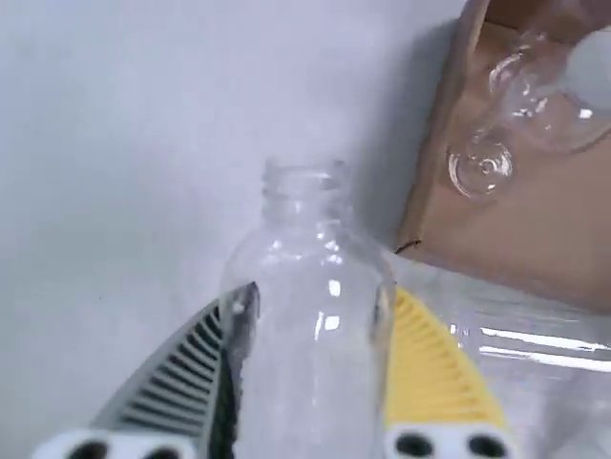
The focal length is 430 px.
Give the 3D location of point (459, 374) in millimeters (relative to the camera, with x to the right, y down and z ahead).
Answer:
(32, 30, 91)

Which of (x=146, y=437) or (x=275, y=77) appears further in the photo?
(x=275, y=77)

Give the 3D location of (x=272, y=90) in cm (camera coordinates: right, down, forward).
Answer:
(-2.2, -9.1, 27.9)

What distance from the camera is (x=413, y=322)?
11.0cm

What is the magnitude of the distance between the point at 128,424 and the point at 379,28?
281 millimetres

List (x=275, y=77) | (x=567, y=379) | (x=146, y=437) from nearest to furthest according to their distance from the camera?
1. (x=146, y=437)
2. (x=567, y=379)
3. (x=275, y=77)

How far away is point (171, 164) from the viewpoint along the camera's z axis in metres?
0.27

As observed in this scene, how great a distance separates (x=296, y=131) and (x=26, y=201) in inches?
6.80

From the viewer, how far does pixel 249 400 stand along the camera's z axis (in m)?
0.10

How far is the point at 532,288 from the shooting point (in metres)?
0.24

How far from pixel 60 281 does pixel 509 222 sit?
0.876 ft

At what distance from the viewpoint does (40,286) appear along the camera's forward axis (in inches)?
10.05

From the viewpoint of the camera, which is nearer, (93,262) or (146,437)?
(146,437)

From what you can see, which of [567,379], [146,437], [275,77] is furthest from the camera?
[275,77]

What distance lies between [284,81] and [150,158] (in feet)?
0.32

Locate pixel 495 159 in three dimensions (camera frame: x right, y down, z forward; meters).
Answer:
(0.114, -0.044, 0.261)

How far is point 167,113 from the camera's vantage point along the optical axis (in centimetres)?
27.8

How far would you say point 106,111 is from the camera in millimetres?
280

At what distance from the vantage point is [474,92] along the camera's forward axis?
0.933ft

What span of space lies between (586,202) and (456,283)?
0.304ft

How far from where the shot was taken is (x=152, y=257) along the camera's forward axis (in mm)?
257

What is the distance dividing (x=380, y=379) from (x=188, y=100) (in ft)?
0.77

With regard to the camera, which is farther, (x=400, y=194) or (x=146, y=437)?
(x=400, y=194)
